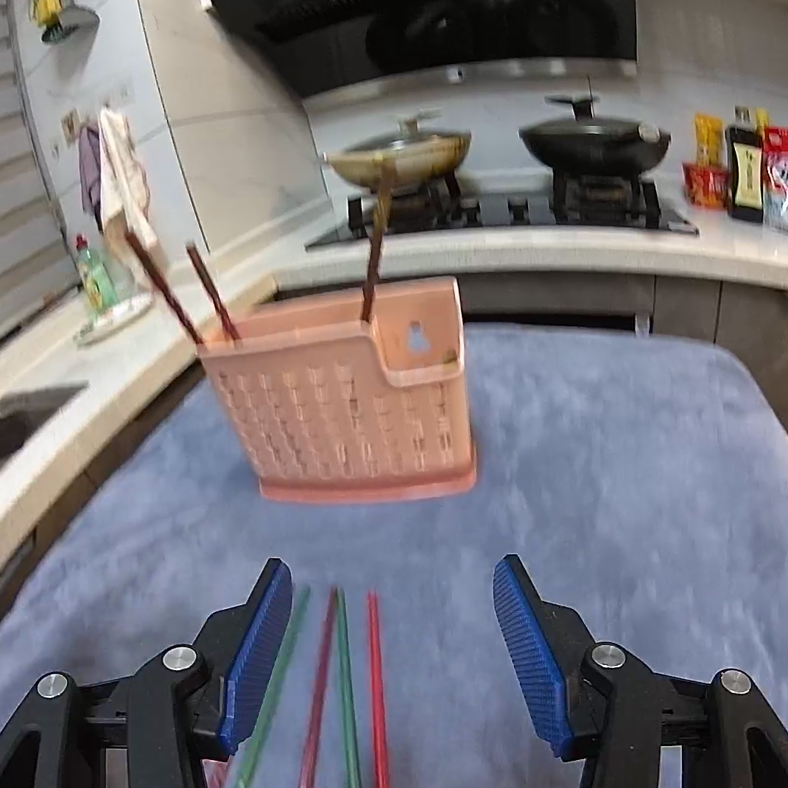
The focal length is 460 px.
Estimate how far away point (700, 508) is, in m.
0.282
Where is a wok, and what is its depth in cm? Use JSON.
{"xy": [583, 145], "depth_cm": 62.1}
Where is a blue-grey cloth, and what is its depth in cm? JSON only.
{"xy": [649, 490], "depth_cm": 30.8}
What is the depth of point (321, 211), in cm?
116.8
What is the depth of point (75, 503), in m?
0.460
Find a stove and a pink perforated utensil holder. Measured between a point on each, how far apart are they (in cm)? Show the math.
Stove: pixel (575, 202), depth ≈ 78.4 cm
Pink perforated utensil holder: pixel (338, 408), depth ≈ 30.8 cm
Gap in the image plane ≈ 64.4 cm
Depth gap = 78.4 - 30.8 = 47.6 cm
Straight-line distance = √(gap in the image plane² + depth gap²) = √(64.4² + 47.6²) = 80.1 cm
